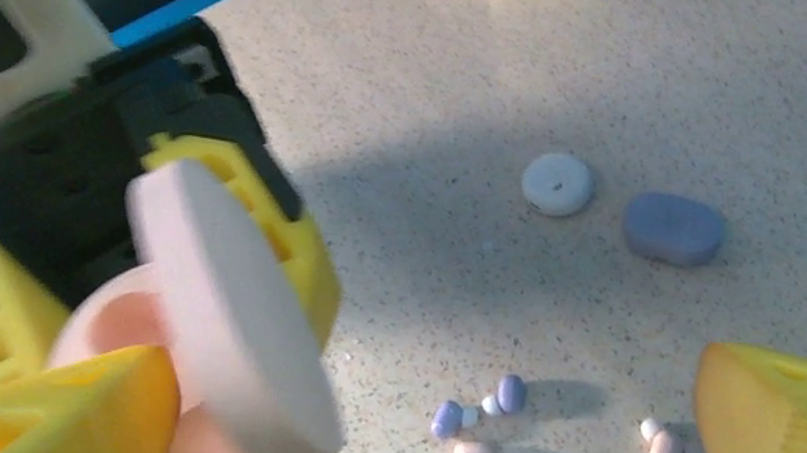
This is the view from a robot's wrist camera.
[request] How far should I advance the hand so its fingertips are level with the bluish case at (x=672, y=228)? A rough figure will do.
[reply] 25 cm
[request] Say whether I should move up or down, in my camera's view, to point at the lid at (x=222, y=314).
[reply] up
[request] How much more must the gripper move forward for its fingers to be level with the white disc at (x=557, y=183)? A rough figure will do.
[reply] 30 cm
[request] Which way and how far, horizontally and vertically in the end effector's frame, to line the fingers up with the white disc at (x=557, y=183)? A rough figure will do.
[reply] right: 9 cm and down: 14 cm
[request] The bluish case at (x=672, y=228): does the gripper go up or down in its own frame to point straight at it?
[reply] down
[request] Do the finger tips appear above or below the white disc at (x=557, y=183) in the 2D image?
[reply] below
